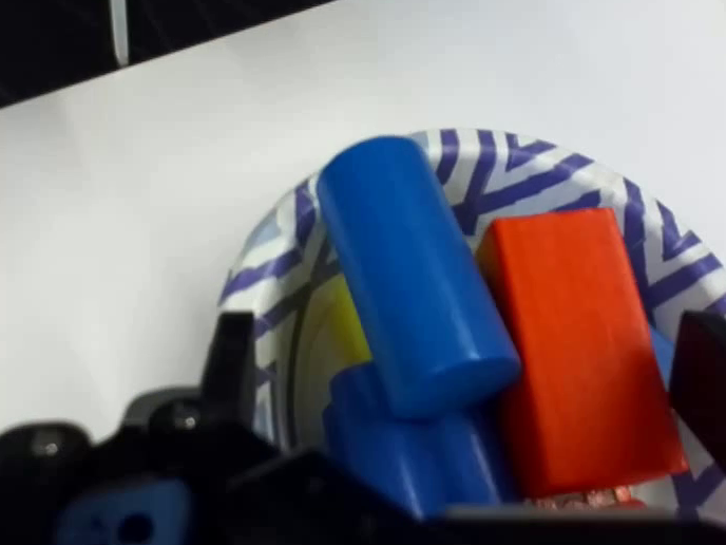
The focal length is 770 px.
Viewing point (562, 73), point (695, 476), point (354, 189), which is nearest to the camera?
point (354, 189)

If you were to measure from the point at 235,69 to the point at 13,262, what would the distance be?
0.096m

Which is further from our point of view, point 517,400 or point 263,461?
point 517,400

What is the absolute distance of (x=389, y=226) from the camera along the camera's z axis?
0.588 feet

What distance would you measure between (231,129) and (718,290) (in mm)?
151

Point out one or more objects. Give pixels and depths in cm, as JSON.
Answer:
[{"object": "blue cylinder", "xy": [416, 275], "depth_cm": 17.3}, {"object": "red block", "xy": [585, 354], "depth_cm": 17.2}, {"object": "patterned bowl", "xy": [673, 255], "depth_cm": 22.8}]

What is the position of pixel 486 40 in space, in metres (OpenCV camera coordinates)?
(0.046, -0.086, 0.288)

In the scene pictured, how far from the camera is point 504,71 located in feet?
0.931

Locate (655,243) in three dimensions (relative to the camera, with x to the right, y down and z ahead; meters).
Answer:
(0.084, -0.009, 0.230)

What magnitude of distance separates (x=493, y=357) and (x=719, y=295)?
92mm

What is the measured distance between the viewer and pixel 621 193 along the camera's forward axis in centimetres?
23.0

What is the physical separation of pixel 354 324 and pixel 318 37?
4.45 inches

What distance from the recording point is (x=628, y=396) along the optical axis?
16.9cm

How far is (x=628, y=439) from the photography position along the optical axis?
0.541 ft

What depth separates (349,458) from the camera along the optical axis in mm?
185

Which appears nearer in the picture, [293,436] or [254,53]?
[293,436]

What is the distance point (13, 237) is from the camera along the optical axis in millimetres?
212

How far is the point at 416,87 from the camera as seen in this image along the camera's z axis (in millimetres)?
270
